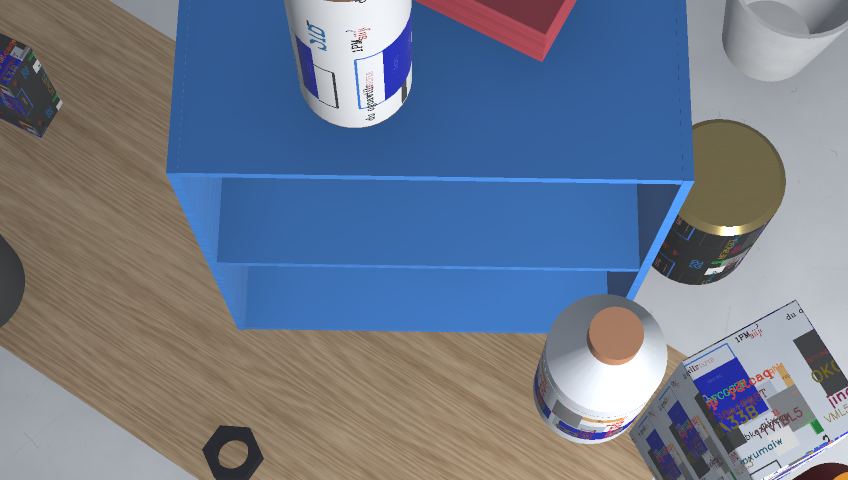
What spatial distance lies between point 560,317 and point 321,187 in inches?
6.16

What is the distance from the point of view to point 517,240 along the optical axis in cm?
80.8

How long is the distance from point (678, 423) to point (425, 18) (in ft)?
0.878

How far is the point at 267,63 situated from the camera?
690 millimetres

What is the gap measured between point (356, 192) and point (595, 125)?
183 millimetres

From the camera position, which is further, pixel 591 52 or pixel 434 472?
pixel 434 472

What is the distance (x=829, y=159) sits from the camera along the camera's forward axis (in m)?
0.980

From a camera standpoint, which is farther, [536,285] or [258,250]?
[536,285]

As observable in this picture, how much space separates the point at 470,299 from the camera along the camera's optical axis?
942 mm

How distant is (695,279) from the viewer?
3.071 ft

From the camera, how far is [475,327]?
936 mm

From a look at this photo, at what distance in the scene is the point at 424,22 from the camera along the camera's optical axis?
697 millimetres

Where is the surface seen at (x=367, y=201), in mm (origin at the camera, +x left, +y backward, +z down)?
(32, -815, -22)

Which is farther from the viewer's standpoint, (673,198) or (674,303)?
(674,303)

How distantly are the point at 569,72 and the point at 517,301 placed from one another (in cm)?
28.0

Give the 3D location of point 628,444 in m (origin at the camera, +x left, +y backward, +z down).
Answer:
(-0.129, -0.918, 0.129)

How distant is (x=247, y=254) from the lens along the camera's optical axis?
2.642 ft
